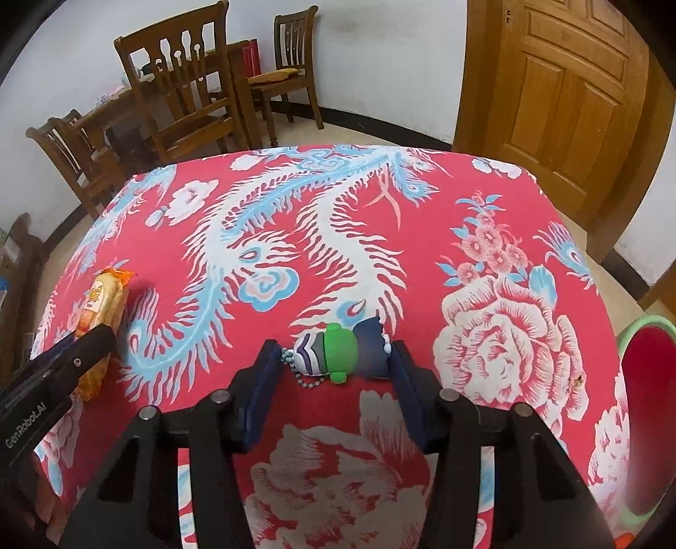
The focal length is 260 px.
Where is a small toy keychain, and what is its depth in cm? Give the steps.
Position in the image: (336, 351)
Edges: (331, 323), (341, 383)
Apparent span = √((341 − 331)² + (383 − 323)²) = 61 px
Actual span ≈ 2.8 cm
Depth = focal length × actual span ÷ apparent span = 260 × 2.8 ÷ 61 = 11.9 cm
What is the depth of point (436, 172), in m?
0.225
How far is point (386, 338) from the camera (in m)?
0.115
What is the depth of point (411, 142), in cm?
130.2
